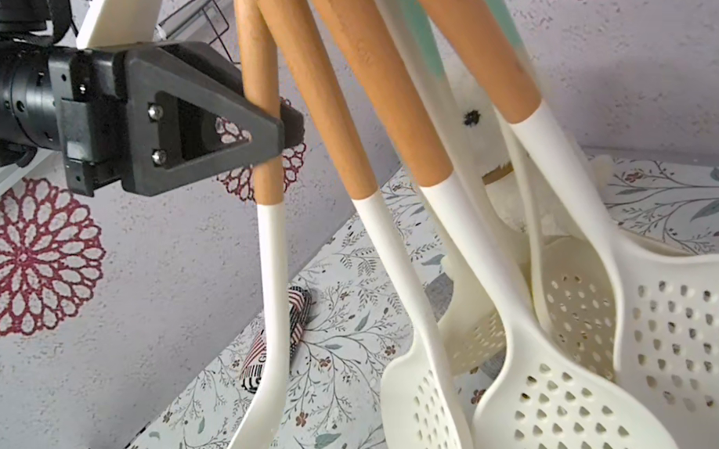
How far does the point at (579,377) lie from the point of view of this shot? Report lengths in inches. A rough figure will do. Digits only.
12
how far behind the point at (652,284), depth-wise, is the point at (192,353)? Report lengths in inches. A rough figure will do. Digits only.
21
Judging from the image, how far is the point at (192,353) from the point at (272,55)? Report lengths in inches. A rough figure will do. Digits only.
28
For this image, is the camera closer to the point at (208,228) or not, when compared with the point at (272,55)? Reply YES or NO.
NO.
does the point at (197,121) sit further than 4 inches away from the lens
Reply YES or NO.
YES.
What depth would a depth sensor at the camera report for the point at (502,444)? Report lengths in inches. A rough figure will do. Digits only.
13
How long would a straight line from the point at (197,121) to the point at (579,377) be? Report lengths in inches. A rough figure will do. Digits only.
9
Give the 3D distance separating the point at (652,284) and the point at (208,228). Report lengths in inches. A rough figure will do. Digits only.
26
